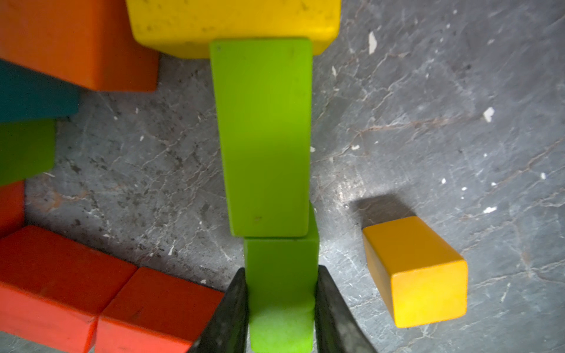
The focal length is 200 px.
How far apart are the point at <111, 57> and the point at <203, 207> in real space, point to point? Around 0.066 m.
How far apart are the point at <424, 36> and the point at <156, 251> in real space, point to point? Around 0.160 m.
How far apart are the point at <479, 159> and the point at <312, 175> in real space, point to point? Around 0.079 m.
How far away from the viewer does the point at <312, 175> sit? Around 0.096 m.
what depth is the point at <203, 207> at Around 0.102 m.
